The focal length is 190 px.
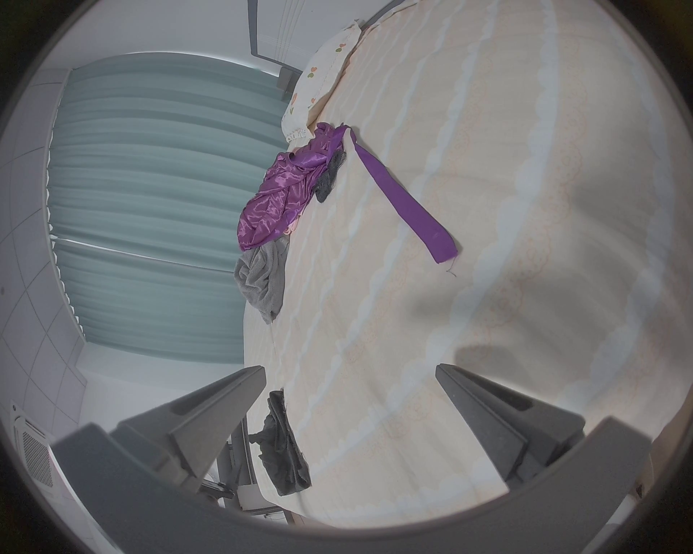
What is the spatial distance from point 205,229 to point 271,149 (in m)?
0.856

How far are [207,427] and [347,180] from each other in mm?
277

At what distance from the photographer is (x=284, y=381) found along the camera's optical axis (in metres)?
0.349

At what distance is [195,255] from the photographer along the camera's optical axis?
4.634ft

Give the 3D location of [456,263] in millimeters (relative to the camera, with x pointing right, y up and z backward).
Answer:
(68, 9, -105)

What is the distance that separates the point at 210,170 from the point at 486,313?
1.724 metres

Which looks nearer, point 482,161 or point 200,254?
point 482,161

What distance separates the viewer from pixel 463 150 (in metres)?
0.104

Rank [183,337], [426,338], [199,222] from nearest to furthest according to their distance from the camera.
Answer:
[426,338] < [199,222] < [183,337]

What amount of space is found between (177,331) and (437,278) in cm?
272.9

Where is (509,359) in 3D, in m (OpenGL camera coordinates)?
(0.081, -0.041, -0.070)

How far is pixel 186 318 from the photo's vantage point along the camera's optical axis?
1706mm

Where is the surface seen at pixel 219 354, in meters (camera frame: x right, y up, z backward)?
(-1.767, -1.073, -2.198)

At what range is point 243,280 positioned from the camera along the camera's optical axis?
0.437 m

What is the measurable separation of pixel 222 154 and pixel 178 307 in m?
1.610

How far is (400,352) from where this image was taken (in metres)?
0.131

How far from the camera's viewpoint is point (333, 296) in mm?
226

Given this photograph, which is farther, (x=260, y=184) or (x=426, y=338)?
(x=260, y=184)

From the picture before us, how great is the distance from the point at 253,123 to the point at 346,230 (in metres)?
1.527

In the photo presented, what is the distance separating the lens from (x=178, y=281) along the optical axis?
1465 mm

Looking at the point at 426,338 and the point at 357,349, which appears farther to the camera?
the point at 357,349

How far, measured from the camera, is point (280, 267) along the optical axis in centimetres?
45.1

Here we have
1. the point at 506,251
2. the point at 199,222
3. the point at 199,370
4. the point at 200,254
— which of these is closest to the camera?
the point at 506,251
